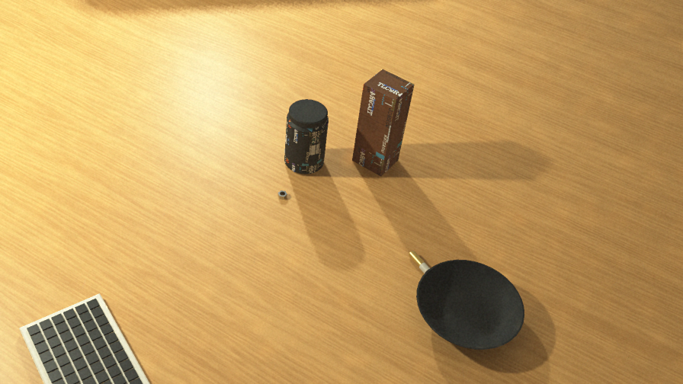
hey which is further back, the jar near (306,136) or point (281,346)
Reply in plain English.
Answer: The jar near (306,136) lies farther out.
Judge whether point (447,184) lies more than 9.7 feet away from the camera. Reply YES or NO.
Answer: NO
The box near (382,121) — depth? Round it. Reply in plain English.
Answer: 4 feet from the camera.
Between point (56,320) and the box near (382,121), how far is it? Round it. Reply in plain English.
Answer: Roughly 2 feet in a straight line.
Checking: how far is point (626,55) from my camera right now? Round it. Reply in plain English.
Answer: 6 feet or so.
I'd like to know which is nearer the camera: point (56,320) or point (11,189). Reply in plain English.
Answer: Point (56,320) is closest.
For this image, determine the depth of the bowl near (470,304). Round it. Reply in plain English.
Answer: Depth: 4 feet.
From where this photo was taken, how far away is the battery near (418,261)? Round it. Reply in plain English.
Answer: Approximately 4 feet.
